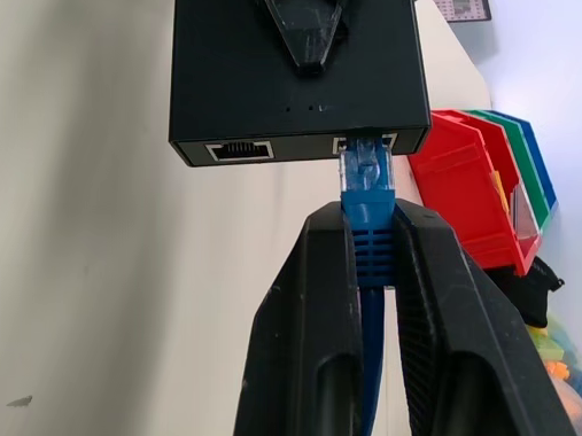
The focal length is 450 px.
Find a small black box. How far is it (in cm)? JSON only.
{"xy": [243, 108], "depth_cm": 10.5}
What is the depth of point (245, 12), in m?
0.11
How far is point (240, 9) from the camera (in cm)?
11.2
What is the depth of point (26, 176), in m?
0.17
